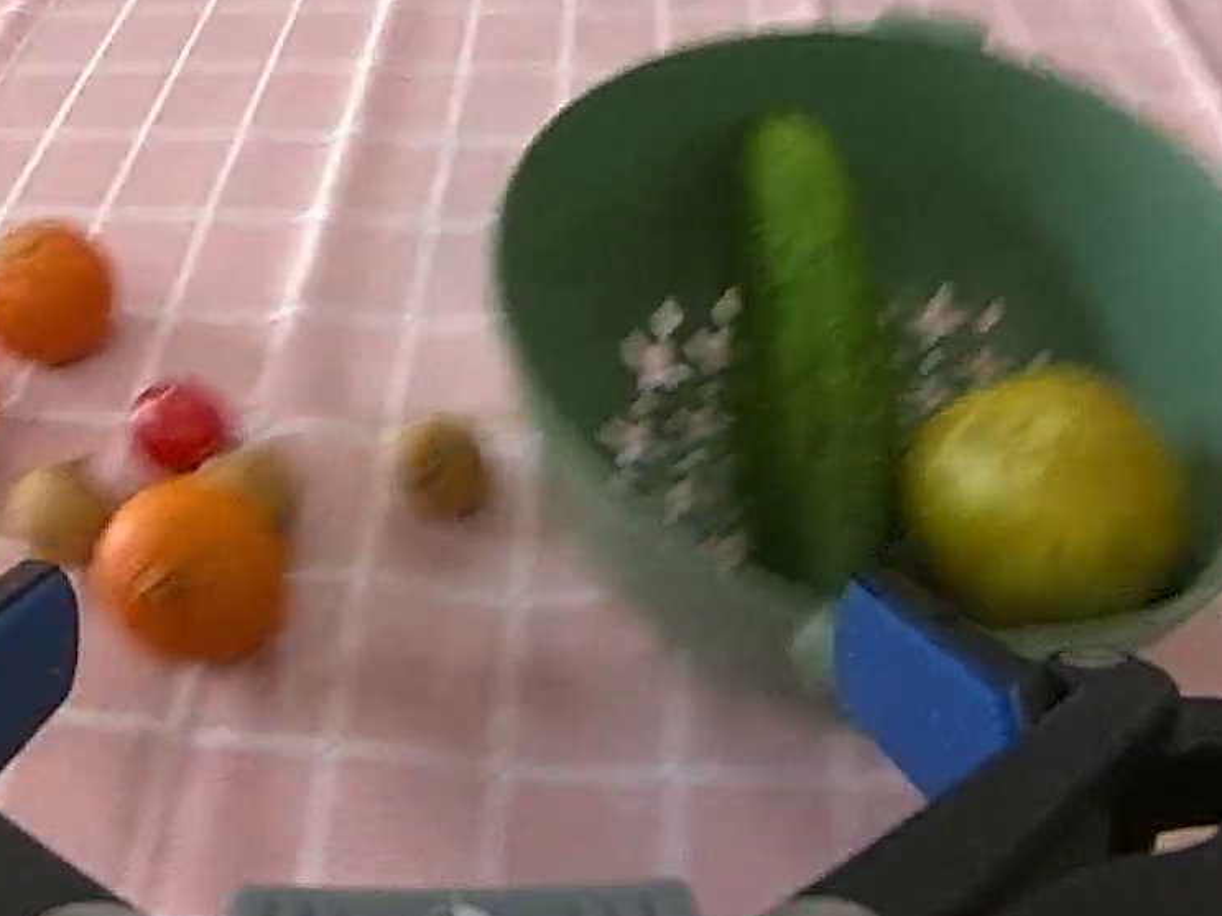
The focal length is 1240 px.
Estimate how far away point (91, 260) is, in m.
0.34
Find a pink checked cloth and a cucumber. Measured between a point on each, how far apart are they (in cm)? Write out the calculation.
Pink checked cloth: at (283, 101), depth ≈ 44.5 cm
Cucumber: at (813, 360), depth ≈ 27.3 cm
Difference across the image ≈ 16.9 cm
Depth difference = 44.5 - 27.3 = 17.2 cm
Total distance = sqrt(difference across the image^2 + depth difference^2) = sqrt(16.9^2 + 17.2^2) = 24.1 cm
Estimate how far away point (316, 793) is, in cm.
24.9
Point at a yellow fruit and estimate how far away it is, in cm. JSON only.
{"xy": [1041, 502], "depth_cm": 22.9}
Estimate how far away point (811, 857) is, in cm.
23.1
